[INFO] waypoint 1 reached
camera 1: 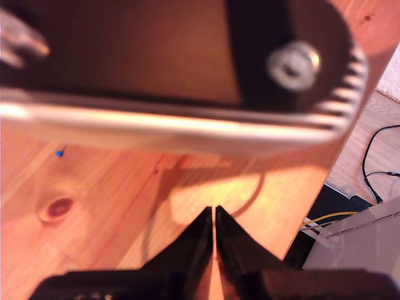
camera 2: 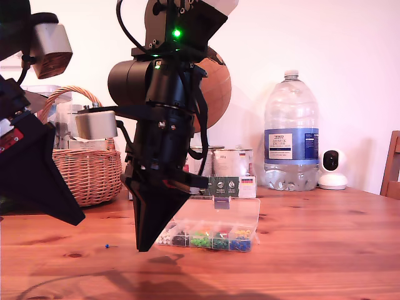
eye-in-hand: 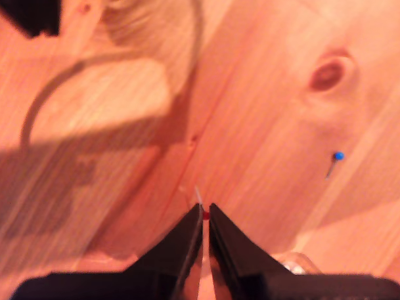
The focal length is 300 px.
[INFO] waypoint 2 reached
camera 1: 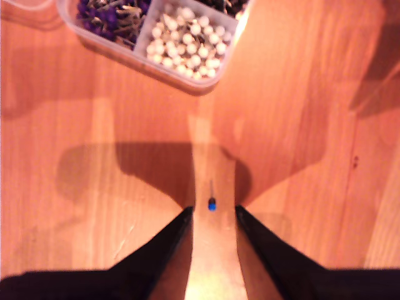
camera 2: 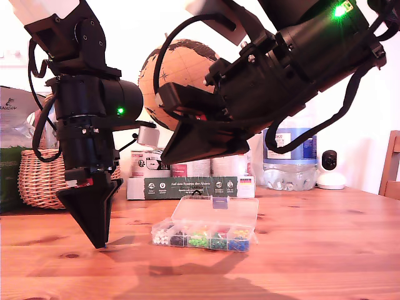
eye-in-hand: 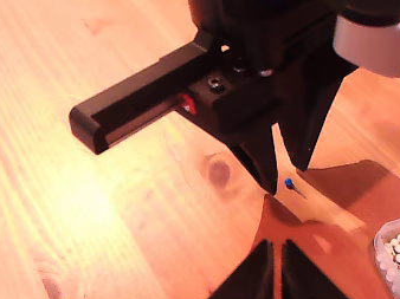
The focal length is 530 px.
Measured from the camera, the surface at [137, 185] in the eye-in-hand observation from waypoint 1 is 14.0 centimeters away.
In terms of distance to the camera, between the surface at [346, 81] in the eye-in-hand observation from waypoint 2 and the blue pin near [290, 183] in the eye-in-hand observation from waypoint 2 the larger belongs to the surface at [346, 81] in the eye-in-hand observation from waypoint 2.
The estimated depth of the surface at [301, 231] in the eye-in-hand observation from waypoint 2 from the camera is 25.9 centimeters.
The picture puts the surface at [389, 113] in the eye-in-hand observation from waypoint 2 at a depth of 30.1 centimeters.
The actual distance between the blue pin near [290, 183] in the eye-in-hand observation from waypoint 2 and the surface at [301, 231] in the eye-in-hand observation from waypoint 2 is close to 2.9 centimeters.
